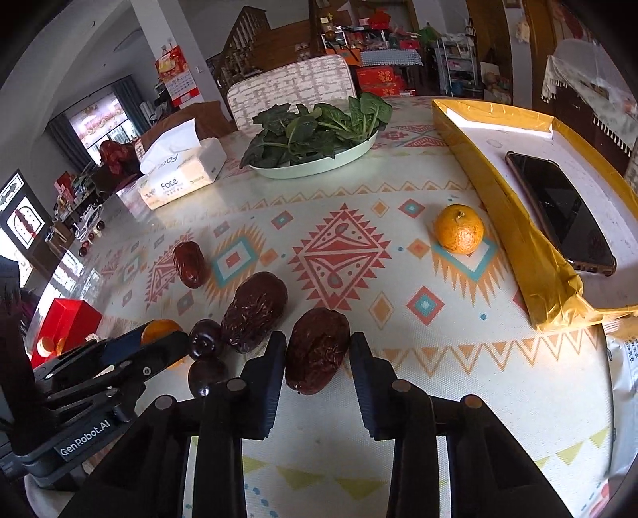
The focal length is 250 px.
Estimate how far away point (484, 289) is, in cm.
12.5
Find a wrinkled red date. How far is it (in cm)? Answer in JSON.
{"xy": [316, 354], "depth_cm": 10.9}
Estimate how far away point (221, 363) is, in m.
0.126
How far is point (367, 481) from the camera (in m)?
0.084
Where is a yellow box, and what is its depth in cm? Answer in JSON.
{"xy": [514, 207], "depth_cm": 10.5}
